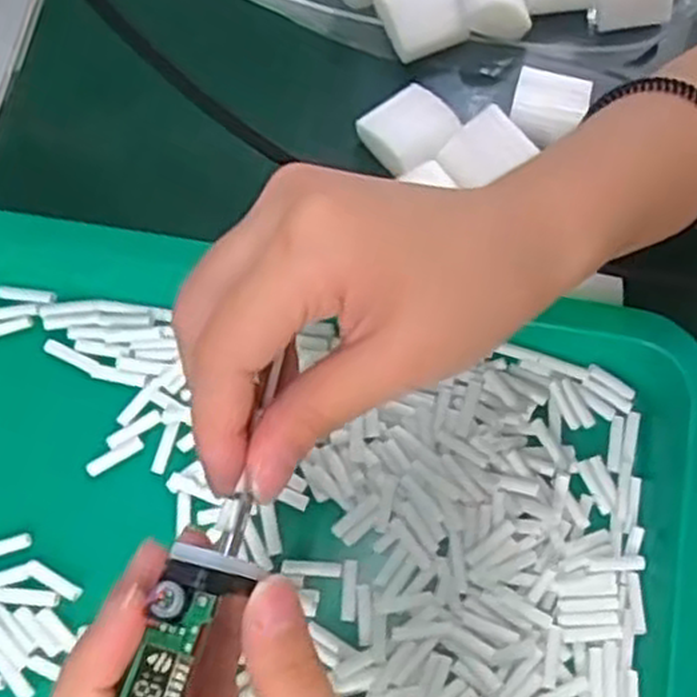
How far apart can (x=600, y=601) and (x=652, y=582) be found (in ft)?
0.072

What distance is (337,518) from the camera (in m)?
0.337

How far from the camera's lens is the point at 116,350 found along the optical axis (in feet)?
1.192

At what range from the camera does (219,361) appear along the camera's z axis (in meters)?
0.209

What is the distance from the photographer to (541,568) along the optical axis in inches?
12.61

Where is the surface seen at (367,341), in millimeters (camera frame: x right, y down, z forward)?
(6, -2, 225)

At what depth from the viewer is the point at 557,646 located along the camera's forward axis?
1.022 feet

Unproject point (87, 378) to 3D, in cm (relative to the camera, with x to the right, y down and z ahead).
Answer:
(-10.4, 1.2, 36.4)

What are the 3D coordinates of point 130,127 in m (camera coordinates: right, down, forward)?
(-0.096, -0.099, 0.400)

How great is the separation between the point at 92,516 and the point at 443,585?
0.457ft

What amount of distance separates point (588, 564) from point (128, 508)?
17.9 cm

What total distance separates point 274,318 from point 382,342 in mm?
31

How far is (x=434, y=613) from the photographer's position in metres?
0.319

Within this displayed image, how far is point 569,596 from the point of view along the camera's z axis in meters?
0.315

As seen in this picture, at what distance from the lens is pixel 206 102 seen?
0.313 metres

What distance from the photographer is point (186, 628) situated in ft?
0.660
